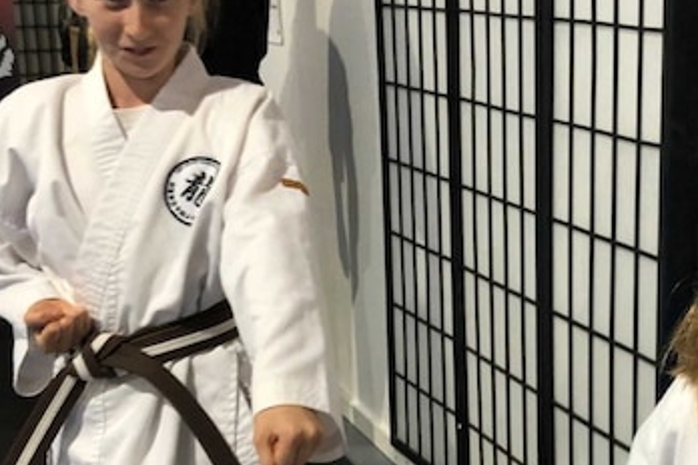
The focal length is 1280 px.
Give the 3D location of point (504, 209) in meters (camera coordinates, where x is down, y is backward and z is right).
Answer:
(-0.06, -3.25, 0.39)

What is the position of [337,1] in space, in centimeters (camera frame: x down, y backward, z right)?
(-74, -424, -3)

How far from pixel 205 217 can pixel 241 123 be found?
170 millimetres

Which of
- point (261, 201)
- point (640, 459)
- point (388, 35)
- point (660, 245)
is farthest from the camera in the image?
point (388, 35)

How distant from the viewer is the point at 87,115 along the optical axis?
2.11 metres

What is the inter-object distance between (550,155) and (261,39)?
127cm

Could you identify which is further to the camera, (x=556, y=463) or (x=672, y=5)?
(x=556, y=463)

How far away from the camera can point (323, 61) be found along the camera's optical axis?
4440 millimetres

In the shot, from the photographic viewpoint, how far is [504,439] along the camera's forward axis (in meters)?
3.40

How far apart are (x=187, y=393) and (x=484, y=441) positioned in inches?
66.1

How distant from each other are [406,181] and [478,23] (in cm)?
70

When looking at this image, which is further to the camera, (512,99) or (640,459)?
(512,99)

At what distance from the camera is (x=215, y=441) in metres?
1.96

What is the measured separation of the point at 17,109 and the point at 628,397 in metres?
1.35

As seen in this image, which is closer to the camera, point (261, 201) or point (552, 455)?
point (261, 201)

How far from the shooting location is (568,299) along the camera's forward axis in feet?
9.61

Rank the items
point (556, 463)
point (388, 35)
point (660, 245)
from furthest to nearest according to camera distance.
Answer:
point (388, 35), point (556, 463), point (660, 245)

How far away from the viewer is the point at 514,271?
10.6ft

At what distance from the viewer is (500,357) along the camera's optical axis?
3380mm

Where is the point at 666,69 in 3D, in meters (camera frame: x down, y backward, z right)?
(-0.30, -2.30, 0.57)

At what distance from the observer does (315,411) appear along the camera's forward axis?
1.90 meters

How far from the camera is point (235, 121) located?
6.89 feet

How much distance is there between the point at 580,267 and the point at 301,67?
2066 mm
